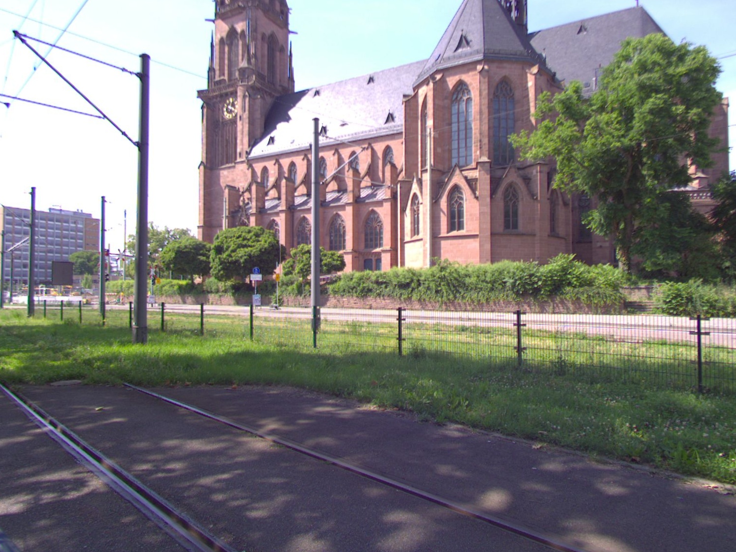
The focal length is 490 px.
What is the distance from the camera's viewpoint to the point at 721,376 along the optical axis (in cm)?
806

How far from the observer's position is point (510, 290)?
103 ft

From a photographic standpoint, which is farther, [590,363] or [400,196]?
[400,196]

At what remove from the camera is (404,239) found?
151 ft

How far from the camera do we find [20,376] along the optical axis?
323 inches

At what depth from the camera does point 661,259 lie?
29.7 meters

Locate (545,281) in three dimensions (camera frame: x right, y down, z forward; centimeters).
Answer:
(1080, 36, 2976)

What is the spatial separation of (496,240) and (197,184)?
5383 centimetres

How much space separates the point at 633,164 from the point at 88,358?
106 ft

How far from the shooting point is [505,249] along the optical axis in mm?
40018

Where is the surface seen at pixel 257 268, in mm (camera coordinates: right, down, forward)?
(-10822, -711, 47799)

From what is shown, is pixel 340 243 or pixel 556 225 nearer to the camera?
pixel 556 225

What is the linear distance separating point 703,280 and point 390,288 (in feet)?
65.1

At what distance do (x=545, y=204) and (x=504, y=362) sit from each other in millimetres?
33871

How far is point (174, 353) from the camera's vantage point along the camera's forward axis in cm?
1120

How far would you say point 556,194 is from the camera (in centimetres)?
4262

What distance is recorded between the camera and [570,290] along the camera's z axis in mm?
29156

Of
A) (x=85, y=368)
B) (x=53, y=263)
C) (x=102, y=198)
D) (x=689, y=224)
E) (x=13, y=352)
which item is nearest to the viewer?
(x=85, y=368)

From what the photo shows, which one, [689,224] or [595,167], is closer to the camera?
[595,167]

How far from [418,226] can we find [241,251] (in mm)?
17734

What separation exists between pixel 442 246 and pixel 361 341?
28.2 metres

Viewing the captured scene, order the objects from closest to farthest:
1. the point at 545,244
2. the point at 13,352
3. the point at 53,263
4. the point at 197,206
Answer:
the point at 13,352 → the point at 545,244 → the point at 53,263 → the point at 197,206

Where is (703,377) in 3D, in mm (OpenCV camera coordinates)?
(5195, 1518, 7601)
